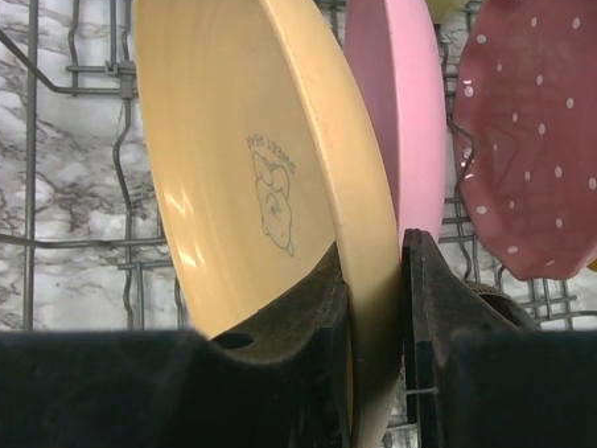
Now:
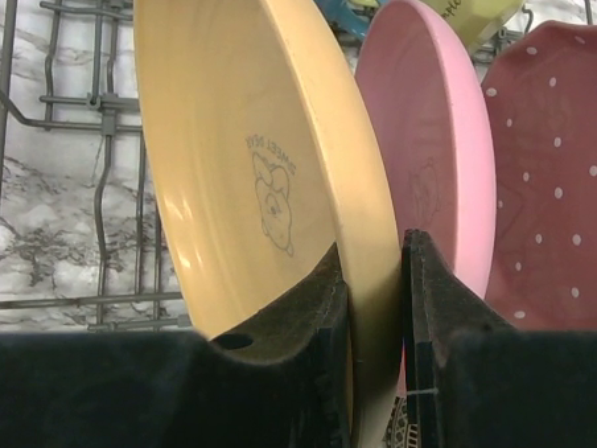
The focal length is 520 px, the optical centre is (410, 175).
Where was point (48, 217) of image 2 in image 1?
[80, 173]
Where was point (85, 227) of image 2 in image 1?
[112, 181]
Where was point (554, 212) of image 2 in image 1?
[539, 148]
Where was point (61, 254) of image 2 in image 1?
[93, 204]
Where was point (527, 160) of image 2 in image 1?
[516, 101]
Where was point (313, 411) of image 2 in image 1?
on the gripper
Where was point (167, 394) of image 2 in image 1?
on the gripper
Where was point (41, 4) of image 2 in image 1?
out of view
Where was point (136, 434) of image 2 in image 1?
on the gripper
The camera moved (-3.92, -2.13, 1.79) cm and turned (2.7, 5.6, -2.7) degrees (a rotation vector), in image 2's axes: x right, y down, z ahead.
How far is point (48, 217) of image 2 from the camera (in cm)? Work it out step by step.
Same point in image 1: (80, 173)
Lens distortion: too large to triangulate
Estimated depth ≈ 29.4 cm
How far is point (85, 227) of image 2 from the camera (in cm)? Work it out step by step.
Same point in image 1: (112, 181)
Lens distortion: small
Without the rotation = (112, 181) rotated by (-2.7, -5.6, 2.7) degrees = (39, 190)
Shift in x = 39 - 85 = -46 px
Pixels from centre = 39 - 410 = -371 px
Depth = (focal length × move right - pixels from centre × move ahead) / shift = (520 × (-3.92) - (-371) × 1.79) / (-46) = (-2038.4 - (-664.09)) / (-46) = -1374.31 / (-46) = 29.9 cm
